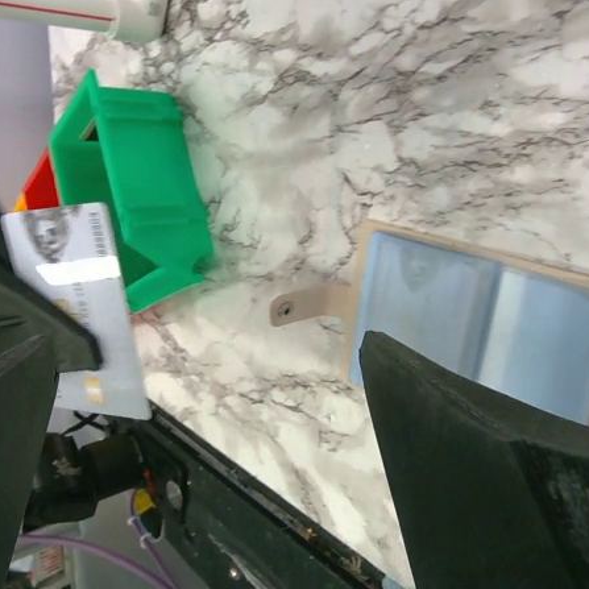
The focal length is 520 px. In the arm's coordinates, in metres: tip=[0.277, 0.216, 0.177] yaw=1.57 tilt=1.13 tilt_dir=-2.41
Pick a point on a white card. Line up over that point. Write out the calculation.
White card: pixel (62, 249)
Where the gripper would land: (491, 289)
Error right in the image ≈ -0.071 m
Error up in the image ≈ 0.024 m
Image right, in the arm's axes = (cos(yaw), sin(yaw)) = (cos(1.57), sin(1.57)) = (0.001, 1.000)
Image up, in the arm's axes = (-sin(yaw), cos(yaw)) = (-1.000, 0.001)
Move = error right × image right + error up × image up = -0.071 × (0.001, 1.000) + 0.024 × (-1.000, 0.001) = (-0.024, -0.071) m
Target = tip + move = (0.277, 0.216) + (-0.024, -0.071) = (0.253, 0.145) m
Length of the move = √((-0.024)² + (-0.071)²) = 0.075 m
Lined up already (within 0.02 m)? 0.075 ≥ 0.02, so no
